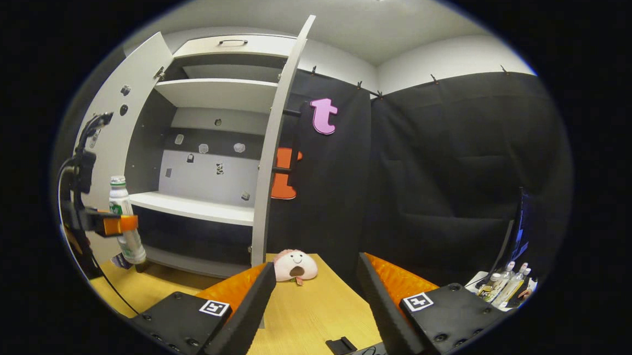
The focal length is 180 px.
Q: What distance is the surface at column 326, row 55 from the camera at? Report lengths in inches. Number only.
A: 58
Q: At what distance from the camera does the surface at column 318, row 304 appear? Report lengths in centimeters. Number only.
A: 46
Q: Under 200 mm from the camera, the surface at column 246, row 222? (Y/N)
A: N
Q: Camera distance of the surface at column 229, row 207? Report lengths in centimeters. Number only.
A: 56
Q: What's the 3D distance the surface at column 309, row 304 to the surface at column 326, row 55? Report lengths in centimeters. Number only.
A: 228
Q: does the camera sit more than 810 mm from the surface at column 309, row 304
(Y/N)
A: N
